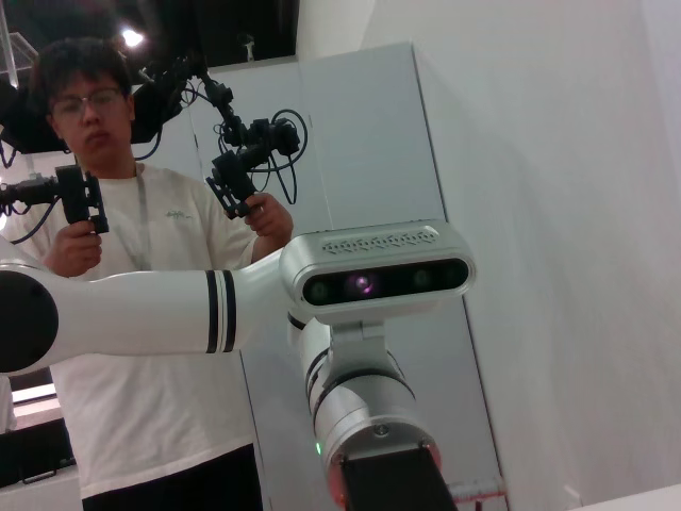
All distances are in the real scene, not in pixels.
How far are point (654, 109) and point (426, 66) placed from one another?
857mm

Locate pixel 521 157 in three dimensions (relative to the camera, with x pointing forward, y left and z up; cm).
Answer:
(130.8, -35.3, 20.4)

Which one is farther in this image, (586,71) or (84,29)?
(84,29)

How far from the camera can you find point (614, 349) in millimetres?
1118

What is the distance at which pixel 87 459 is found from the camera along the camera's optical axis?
1.232 meters

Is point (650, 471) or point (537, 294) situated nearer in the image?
point (650, 471)

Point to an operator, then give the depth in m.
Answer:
[160, 415], 1.241 m

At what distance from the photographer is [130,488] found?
1219mm

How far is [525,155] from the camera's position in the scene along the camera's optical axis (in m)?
1.299

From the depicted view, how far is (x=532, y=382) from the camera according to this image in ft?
4.655

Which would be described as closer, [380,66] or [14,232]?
[14,232]

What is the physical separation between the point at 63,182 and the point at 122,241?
24.3 centimetres

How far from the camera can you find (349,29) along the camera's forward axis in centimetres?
249.0

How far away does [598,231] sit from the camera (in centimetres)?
110.8

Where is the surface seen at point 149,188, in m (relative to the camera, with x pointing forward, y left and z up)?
(1.352, 0.414, 0.144)

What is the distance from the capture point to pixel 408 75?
68.20 inches

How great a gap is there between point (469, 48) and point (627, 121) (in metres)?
0.550

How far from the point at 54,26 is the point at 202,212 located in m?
3.744
